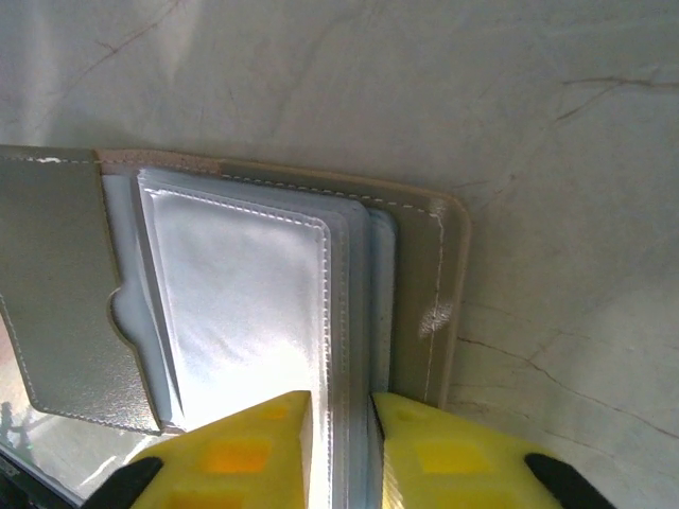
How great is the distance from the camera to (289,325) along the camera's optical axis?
0.310ft

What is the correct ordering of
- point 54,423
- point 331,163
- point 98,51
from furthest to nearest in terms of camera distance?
point 54,423 → point 98,51 → point 331,163

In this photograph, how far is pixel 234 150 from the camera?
97 mm

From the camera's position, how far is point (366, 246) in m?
0.082

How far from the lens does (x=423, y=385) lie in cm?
9.2

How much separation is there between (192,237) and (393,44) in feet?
0.203

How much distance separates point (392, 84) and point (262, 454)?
67mm

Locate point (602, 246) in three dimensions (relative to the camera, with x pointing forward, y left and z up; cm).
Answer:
(6.7, -4.3, 0.2)

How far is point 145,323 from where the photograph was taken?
0.420ft

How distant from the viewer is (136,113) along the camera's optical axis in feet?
0.358

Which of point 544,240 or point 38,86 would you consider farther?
point 38,86

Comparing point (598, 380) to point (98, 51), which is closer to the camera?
point (598, 380)

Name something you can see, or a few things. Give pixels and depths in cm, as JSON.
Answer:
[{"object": "shiny pocket panels", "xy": [239, 297], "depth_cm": 10.0}]

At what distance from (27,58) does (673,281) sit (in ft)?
0.552

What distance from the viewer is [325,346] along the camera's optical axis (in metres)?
0.091

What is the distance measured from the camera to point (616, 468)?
0.080 metres

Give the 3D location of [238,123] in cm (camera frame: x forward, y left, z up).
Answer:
(9.3, 2.2, 3.0)

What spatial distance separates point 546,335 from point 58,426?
28.7 cm
